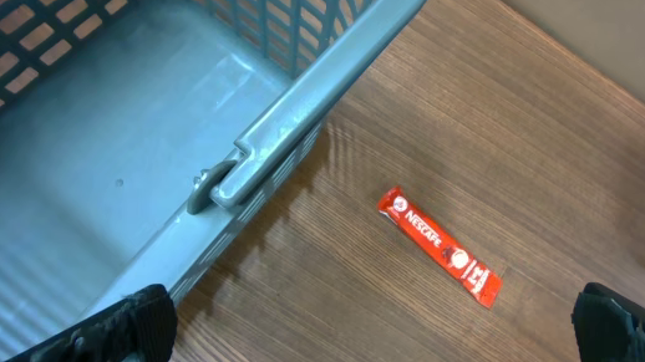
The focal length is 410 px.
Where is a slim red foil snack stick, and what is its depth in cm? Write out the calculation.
Position in the image: (480, 280)
Endpoints: (385, 194), (495, 295)
Size in pixels = sqrt((495 - 385)^2 + (295 - 194)^2) = 149 px
Physical size: about 15.5 cm
Depth = focal length * physical size / size in pixels = 410 * 15.5 / 149 = 42.7 cm
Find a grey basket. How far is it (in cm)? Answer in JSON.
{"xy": [174, 50], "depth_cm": 40.4}
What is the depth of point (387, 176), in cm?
43.9
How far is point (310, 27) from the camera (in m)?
0.317
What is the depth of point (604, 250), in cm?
45.5
